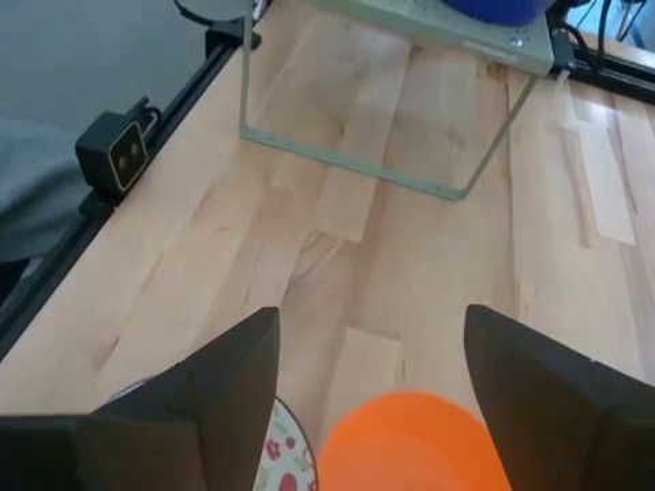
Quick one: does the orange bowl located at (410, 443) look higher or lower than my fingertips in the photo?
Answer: lower
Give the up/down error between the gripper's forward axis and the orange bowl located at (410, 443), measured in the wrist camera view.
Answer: 15.9 centimetres down
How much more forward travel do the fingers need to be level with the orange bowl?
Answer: about 12.5 centimetres
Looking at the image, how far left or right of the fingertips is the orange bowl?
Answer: 3.7 centimetres to the right
